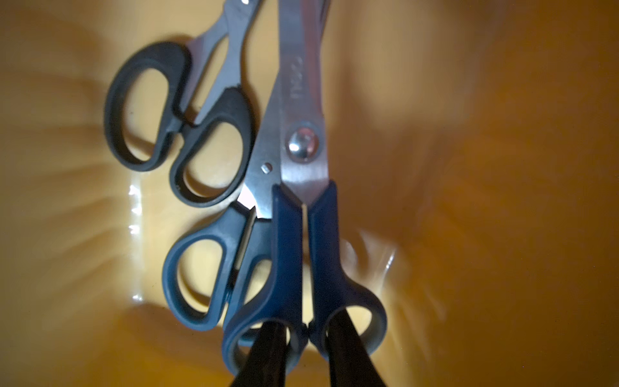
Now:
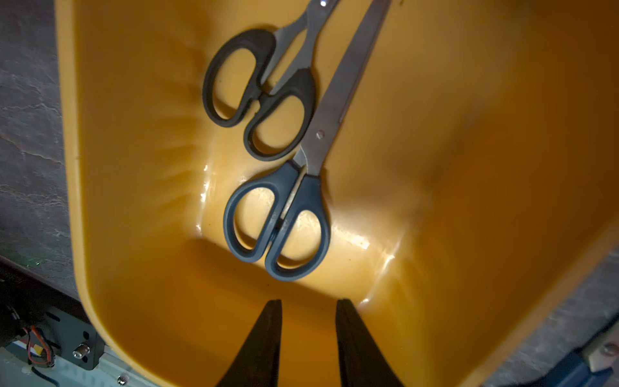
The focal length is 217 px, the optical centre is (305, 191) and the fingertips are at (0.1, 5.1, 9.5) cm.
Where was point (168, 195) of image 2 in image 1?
[84, 266]
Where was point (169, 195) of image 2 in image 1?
[85, 265]
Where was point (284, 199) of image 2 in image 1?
[234, 250]
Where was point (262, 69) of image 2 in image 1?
[178, 93]
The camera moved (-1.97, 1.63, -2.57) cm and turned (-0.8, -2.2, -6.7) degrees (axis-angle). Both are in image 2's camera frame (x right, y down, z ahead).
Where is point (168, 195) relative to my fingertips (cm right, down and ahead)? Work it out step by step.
In image 1: (84, 266)
Lens distortion: small
With the camera's turn undone = (84, 266) rotated by (0.8, 2.2, 6.7) degrees = (94, 235)
Shift in x = 94 - 168 = -74 px
Pixels from centre = 94 - 305 = -211 px
Depth = (focal length * move right - pixels from centre * move ahead) / shift = (217 * (-1.97) - (-211) * (-2.57)) / (-74) = (-427.49 - 542.27) / (-74) = -969.76 / (-74) = 13.1 cm
Right of the camera = (x - centre x) * depth / focal length = (168 - 305) * 13.1 / 217 = -8.3 cm
Down from the camera = (y - centre y) * depth / focal length = (195 - 191) * 13.1 / 217 = 0.2 cm
From the fingertips = (right, down, depth) - fingertips = (-8.3, 0.2, 13.1) - (0.1, 5.1, 9.5) = (-8.4, -4.9, 3.6) cm
Between the fingers? no
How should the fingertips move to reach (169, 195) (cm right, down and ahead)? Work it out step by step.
In image 1: (85, 265)
Lens distortion: small
With the camera's turn undone = (85, 265) rotated by (0.8, 2.2, 6.7) degrees = (95, 234)
Shift in x = 95 - 169 = -74 px
Pixels from centre = 95 - 305 = -210 px
Depth = (focal length * move right - pixels from centre * move ahead) / shift = (217 * (-1.97) - (-210) * (-2.57)) / (-74) = (-427.49 - 539.7) / (-74) = -967.19 / (-74) = 13.1 cm
Right of the camera = (x - centre x) * depth / focal length = (169 - 305) * 13.1 / 217 = -8.2 cm
Down from the camera = (y - centre y) * depth / focal length = (195 - 191) * 13.1 / 217 = 0.2 cm
From the fingertips = (right, down, depth) - fingertips = (-8.2, 0.2, 13.1) - (0.1, 5.1, 9.5) = (-8.3, -4.9, 3.6) cm
Between the fingers? no
